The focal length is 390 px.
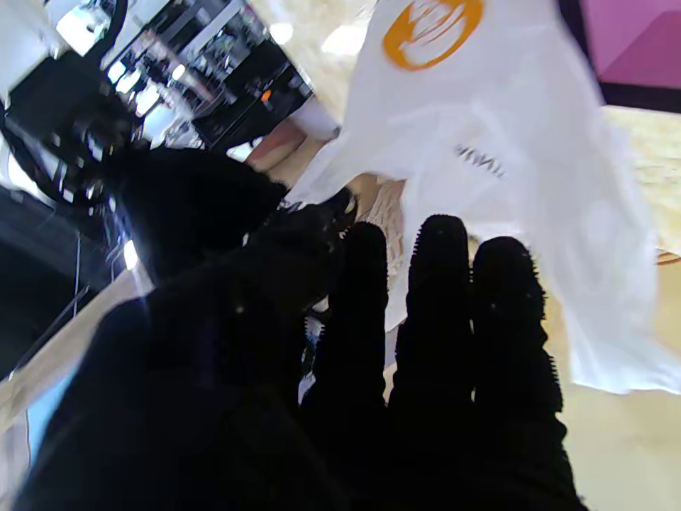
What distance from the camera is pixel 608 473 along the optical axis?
1.052 feet

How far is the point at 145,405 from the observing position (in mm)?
55

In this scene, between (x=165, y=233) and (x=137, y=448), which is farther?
(x=165, y=233)

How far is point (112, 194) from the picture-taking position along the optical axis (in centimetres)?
20.1

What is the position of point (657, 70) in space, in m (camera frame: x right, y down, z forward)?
(0.161, -0.094, 0.204)

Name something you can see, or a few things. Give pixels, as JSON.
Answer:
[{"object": "bag", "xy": [496, 142]}]

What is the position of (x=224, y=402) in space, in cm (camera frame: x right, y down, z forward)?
(-1.8, 2.3, 6.0)

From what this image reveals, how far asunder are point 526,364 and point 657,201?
0.332m

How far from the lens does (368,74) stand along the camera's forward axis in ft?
0.620

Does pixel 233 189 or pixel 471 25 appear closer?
pixel 471 25

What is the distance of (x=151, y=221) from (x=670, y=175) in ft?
1.247

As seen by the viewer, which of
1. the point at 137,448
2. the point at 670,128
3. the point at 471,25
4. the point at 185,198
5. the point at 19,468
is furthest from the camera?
the point at 19,468

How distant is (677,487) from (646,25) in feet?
1.062

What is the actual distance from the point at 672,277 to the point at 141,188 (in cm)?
45.9

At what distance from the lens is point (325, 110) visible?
87.0cm

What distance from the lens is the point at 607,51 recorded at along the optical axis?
217mm

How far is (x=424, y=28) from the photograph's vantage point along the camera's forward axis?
0.181 meters

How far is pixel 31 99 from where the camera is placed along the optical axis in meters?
0.149
